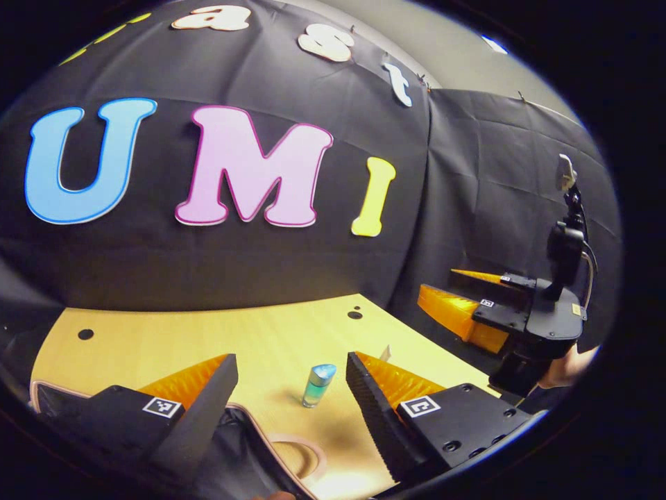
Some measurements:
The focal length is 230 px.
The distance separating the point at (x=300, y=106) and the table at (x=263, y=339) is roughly 68.9cm.
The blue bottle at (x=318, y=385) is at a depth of 30.4cm.
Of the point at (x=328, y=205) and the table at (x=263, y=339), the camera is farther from the point at (x=328, y=205).
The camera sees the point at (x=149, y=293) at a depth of 44.2cm.
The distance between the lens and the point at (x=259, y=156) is 45.1cm.
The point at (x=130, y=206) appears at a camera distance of 32.6cm.
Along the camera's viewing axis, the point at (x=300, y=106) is 45.4cm out.
